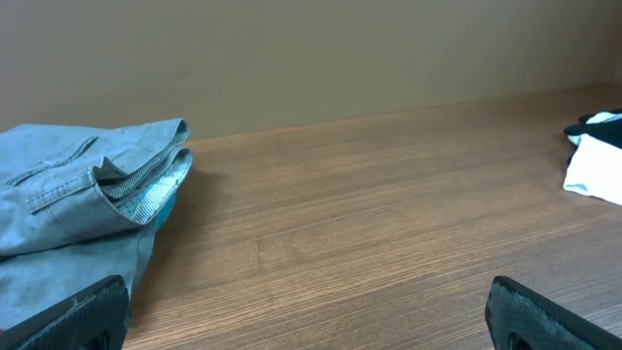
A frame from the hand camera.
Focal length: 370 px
Tell me whether pixel column 404, row 162 is closer to the camera than pixel column 574, row 322. Answer in JSON. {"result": false}
Tell me whether pixel column 362, row 302 is closer to the camera than pixel column 76, row 236. Answer in JSON. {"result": false}
Tell me whether pixel column 357, row 282 is closer to the camera than pixel column 49, row 335. Answer in JSON. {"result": false}
What depth would a depth sensor at the camera report for pixel column 362, row 242? Use mm. Answer in JSON. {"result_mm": 383}
Between pixel column 362, row 242 and pixel column 357, row 282, what's the distance? Use mm. Answer in JSON. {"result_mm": 55}
